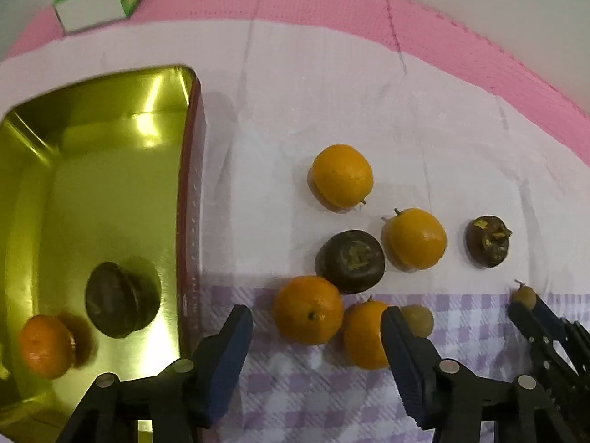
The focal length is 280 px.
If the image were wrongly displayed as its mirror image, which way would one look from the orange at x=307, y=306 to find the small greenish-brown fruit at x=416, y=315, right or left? left
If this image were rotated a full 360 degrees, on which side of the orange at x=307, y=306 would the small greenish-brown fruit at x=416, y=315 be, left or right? right
